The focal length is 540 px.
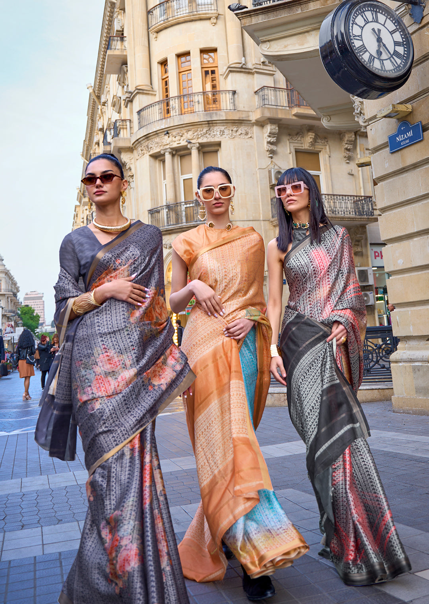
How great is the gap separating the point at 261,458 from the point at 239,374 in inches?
18.2

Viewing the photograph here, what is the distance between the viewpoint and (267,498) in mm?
2746

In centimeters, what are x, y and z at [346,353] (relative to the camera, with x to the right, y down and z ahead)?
(76, 30, 313)

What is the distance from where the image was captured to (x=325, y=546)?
3133 mm

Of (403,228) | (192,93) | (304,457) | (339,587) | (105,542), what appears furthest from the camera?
(192,93)

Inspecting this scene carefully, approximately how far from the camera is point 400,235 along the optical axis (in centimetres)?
825

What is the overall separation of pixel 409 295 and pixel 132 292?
6483 mm

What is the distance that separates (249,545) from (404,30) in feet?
23.1

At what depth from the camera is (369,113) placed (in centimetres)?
879

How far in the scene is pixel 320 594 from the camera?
2689 millimetres

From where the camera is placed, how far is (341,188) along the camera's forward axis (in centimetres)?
2548

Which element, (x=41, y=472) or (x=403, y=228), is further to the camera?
(x=403, y=228)

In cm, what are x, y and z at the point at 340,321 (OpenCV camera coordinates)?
(71, 11, 304)

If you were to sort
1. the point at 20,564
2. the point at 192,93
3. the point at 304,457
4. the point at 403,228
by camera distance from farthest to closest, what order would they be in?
1. the point at 192,93
2. the point at 403,228
3. the point at 304,457
4. the point at 20,564

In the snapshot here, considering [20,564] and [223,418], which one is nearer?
[223,418]

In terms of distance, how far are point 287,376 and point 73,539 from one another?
203cm

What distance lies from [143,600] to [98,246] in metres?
1.63

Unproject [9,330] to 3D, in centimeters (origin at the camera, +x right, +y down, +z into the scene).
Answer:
(-1908, 265, 5038)

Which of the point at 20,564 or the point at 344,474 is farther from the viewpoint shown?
the point at 20,564

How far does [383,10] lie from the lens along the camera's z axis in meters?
7.12

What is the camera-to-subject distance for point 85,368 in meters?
2.57

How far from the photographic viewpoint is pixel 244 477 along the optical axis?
107 inches

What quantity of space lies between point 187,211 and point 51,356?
9170 mm
